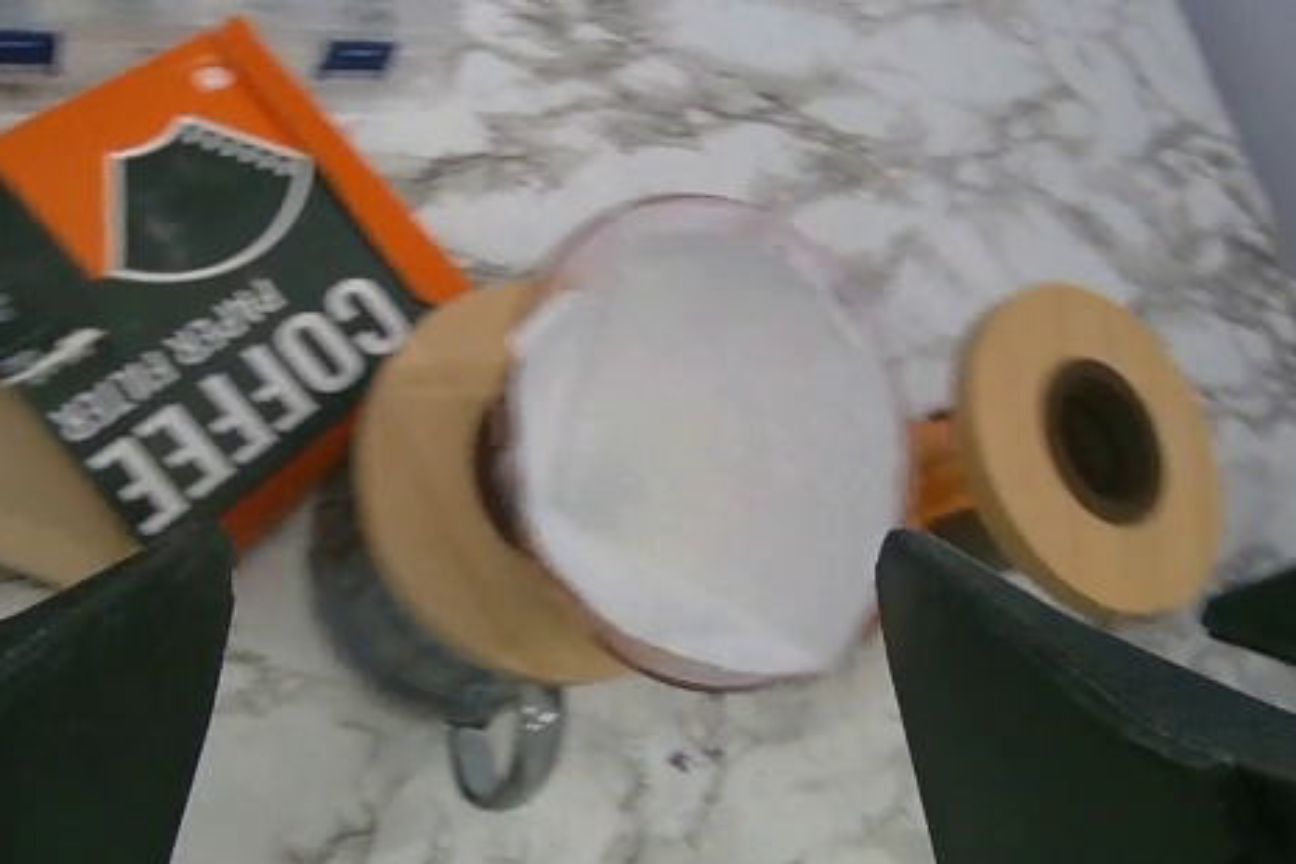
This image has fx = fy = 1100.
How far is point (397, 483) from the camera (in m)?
0.292
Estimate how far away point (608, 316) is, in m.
0.236
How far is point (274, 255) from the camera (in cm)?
35.2
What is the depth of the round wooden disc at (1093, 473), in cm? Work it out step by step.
Physical span ~ 11.7 cm
Edge pixels: (1038, 289), (1136, 615)
Apparent span = sqrt((1136 - 1038)**2 + (615 - 289)**2) = 340 px
Depth = focal length * physical span / apparent span = 1100 * 11.7 / 340 = 37.9 cm
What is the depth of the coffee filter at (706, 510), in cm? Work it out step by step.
Physical span ~ 10.0 cm
Edge pixels: (706, 229), (706, 675)
Apparent span = 675 - 229 = 446 px
Depth = focal length * physical span / apparent span = 1100 * 10.0 / 446 = 24.7 cm
